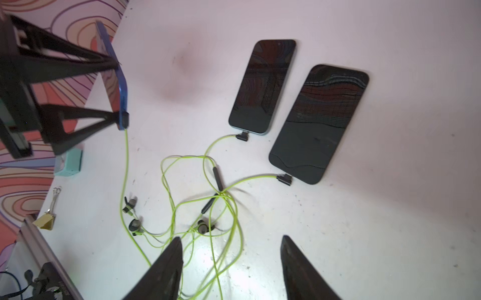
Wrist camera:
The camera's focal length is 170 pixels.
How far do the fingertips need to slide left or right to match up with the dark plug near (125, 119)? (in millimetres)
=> Left by 135 mm
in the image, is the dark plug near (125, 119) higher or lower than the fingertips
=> Higher
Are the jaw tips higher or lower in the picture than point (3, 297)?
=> Higher
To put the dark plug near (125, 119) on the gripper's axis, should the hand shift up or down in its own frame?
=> Up
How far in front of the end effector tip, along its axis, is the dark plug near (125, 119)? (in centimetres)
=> 14.1 cm
